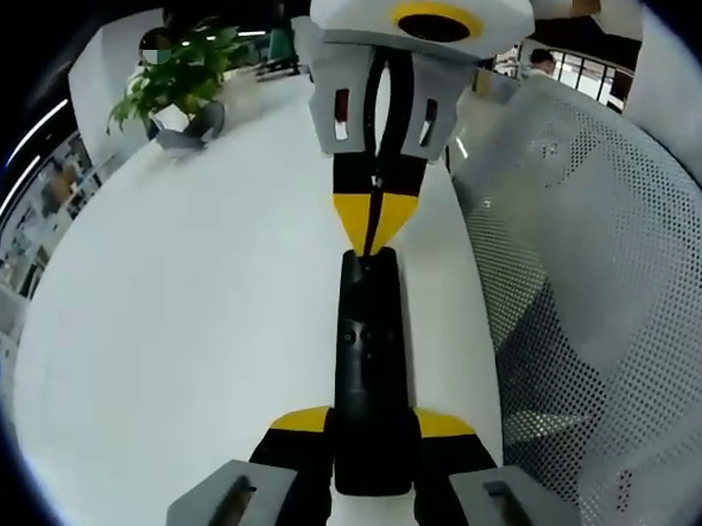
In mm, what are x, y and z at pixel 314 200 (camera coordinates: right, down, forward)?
(-38, -64, 250)

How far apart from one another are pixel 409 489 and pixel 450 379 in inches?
2.86

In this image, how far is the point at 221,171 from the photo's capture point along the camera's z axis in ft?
1.08

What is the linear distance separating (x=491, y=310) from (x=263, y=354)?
170 millimetres

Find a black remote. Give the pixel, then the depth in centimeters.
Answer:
(370, 359), 11.6 centimeters

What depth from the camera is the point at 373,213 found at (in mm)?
147

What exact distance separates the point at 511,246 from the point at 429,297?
0.09 metres

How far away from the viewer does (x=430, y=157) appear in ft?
0.40

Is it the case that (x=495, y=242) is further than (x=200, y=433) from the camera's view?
Yes

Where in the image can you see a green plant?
(178, 80)

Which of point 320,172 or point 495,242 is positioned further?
point 320,172

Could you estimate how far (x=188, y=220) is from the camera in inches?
10.21

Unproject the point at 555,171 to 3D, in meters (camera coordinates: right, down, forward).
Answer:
(0.156, -0.077, 0.138)

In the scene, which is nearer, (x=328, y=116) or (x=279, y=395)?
(x=328, y=116)

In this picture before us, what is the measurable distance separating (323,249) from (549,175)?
0.20 m

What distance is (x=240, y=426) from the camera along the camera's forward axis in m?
0.12

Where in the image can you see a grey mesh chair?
[612, 287]

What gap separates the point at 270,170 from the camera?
30.5 cm

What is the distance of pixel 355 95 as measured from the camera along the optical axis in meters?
0.10

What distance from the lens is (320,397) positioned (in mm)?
131
